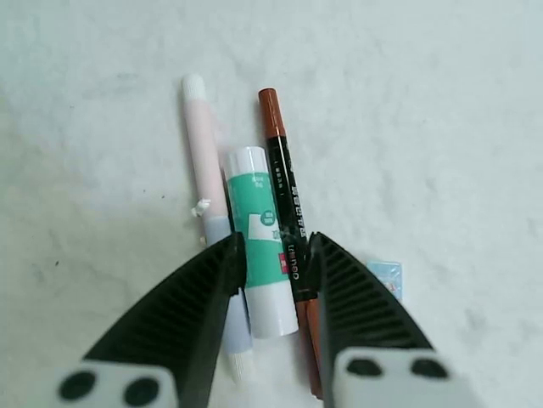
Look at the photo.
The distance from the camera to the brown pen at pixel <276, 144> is 18.3 cm.
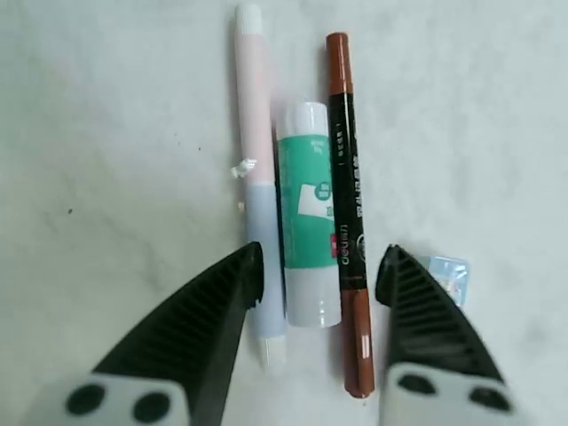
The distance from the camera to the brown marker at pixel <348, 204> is 15.5 cm.
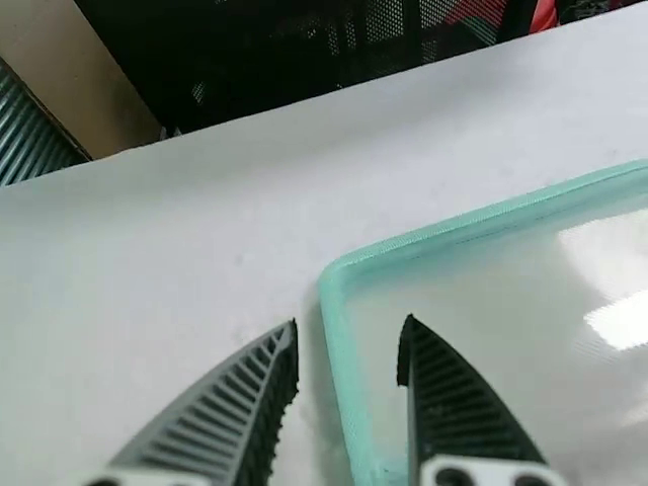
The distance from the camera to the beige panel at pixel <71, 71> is 94.0 cm.
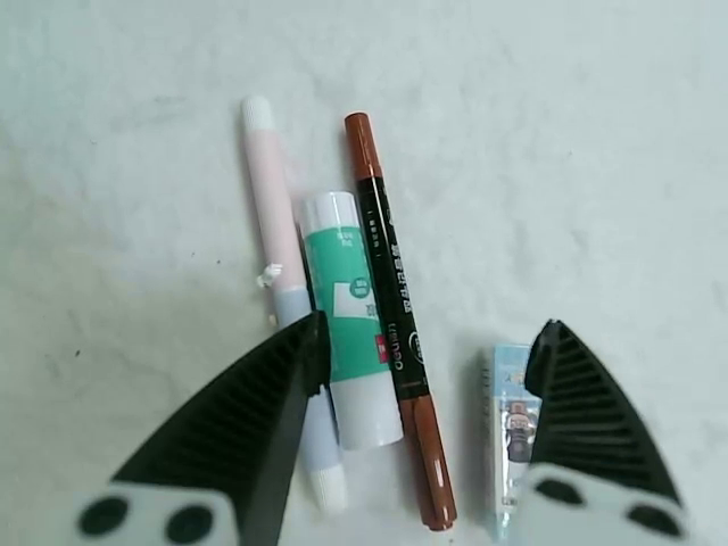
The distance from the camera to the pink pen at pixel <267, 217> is 18.3 cm.
